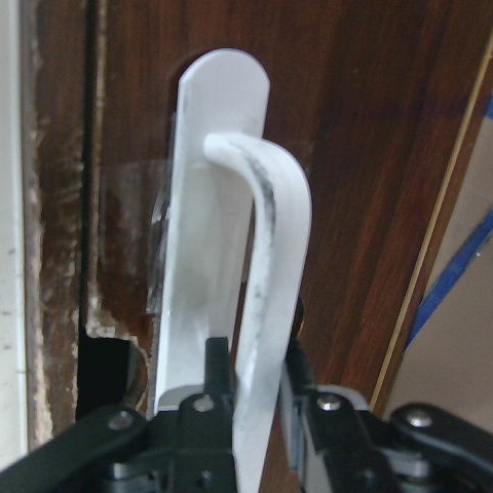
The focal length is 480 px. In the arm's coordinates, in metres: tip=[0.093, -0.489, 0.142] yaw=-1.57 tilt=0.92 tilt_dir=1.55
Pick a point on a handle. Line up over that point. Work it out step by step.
Handle: pixel (270, 226)
Spot straight below the gripper: (471, 286)
Offset right in the image ≈ 0.028 m (measured in the arm's xy plane; from this camera angle, the point appears left of the landing spot)
Offset up in the image ≈ 0.050 m
Image right, in the arm's axes = (cos(yaw), sin(yaw)) = (cos(-1.57), sin(-1.57)) = (0.001, -1.000)
Image up, in the arm's axes = (-sin(yaw), cos(yaw)) = (1.000, 0.001)
Move = offset right × image right + offset up × image up = 0.028 × (0.001, -1.000) + 0.050 × (1.000, 0.001) = (0.050, -0.028) m
Target = tip + move = (0.093, -0.489) + (0.050, -0.028) = (0.143, -0.517) m
Distance to move = √(0.050² + (-0.028)²) = 0.057 m
Lined up before the move (within 0.02 m)? 0.057 ≥ 0.02, so no
